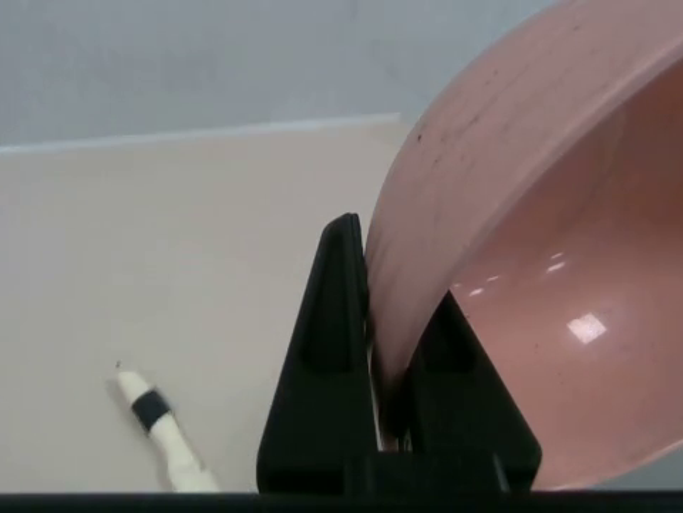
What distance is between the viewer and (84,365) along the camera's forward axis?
1.153 ft

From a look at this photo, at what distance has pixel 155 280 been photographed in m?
0.424

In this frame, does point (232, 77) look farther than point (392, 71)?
No

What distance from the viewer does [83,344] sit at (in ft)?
1.191

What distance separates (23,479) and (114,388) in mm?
77

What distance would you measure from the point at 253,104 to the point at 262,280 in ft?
0.916

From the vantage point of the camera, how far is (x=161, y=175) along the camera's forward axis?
1.732 feet

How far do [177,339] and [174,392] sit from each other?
0.049m

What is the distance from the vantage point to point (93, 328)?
1.227 feet

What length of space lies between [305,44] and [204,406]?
46.6 centimetres

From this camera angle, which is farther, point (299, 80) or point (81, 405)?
point (299, 80)

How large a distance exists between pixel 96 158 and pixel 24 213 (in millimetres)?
108

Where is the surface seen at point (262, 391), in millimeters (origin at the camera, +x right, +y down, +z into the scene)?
(-64, 108, 372)

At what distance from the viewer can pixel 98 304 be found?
1.283ft

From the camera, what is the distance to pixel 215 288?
0.434 meters

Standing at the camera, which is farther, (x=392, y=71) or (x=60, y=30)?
(x=392, y=71)

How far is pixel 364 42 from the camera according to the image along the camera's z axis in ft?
2.139

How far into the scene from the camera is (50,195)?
0.464 metres

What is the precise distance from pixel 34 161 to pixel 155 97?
14.8 cm

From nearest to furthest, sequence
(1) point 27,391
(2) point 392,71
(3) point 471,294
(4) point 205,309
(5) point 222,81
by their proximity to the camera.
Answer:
(3) point 471,294 → (1) point 27,391 → (4) point 205,309 → (5) point 222,81 → (2) point 392,71

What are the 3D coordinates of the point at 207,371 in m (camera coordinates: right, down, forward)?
(-0.108, 0.092, 0.372)

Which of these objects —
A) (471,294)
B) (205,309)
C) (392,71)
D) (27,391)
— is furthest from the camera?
(392,71)

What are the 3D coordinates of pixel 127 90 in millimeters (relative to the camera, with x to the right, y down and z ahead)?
(-239, -185, 517)
